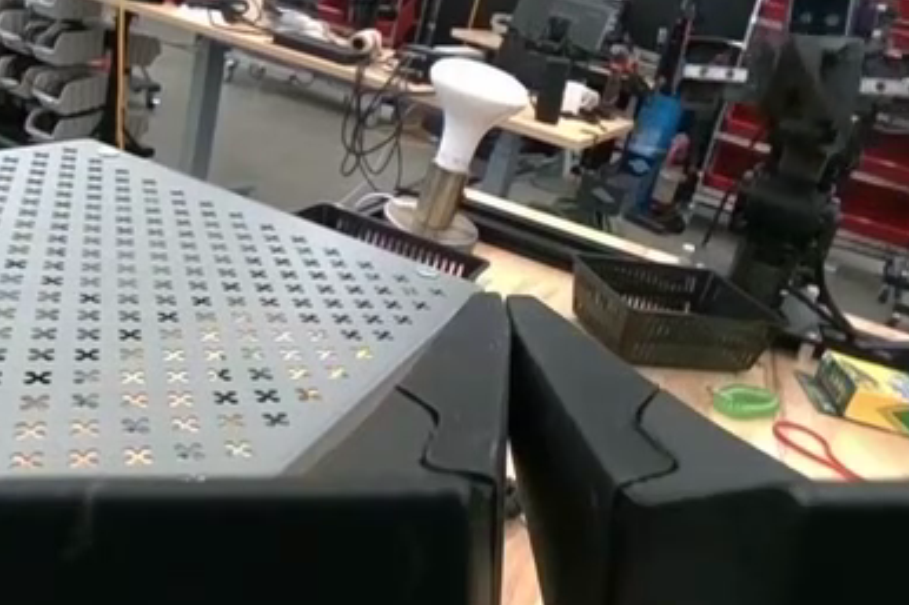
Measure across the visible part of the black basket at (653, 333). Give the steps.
Physical size ≈ 16.4 cm
Edges: (575, 305), (776, 327)
Size in pixels = sqrt((776 - 575)^2 + (327 - 305)^2) = 202 px
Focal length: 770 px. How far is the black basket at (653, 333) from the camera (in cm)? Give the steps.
Distance from the camera = focal length * physical size / size in pixels = 770 * 16.4 / 202 = 62.5 cm
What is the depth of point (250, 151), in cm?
357.6
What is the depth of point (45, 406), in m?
0.181
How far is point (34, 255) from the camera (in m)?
0.252
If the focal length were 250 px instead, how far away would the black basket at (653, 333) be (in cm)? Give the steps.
Distance from the camera = focal length * physical size / size in pixels = 250 * 16.4 / 202 = 20.3 cm
